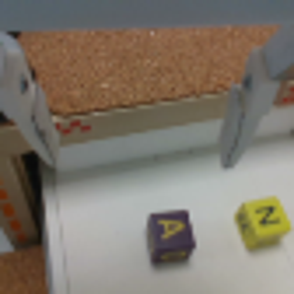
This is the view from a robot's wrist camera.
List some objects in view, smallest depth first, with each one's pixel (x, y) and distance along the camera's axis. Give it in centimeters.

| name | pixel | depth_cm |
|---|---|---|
| purple letter cube | [169, 236] | 32.1 |
| yellow letter cube | [260, 222] | 33.9 |
| white tray | [92, 218] | 36.0 |

